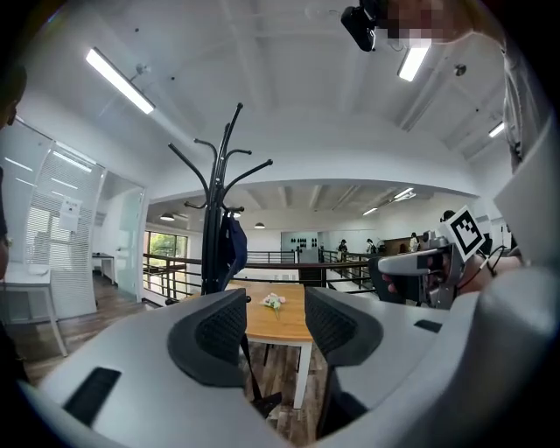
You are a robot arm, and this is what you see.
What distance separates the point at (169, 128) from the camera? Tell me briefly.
Estimated at 167 centimeters.
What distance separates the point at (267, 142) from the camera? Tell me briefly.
Estimated at 189 centimeters.
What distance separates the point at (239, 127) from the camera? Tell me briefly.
Estimated at 199 centimeters.
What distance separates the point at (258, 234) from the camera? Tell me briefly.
Estimated at 650 centimeters.
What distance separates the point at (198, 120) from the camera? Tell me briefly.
Estimated at 190 centimeters.
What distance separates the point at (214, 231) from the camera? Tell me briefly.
Estimated at 39 centimeters.
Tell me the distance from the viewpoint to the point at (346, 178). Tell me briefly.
163 centimeters, roughly.
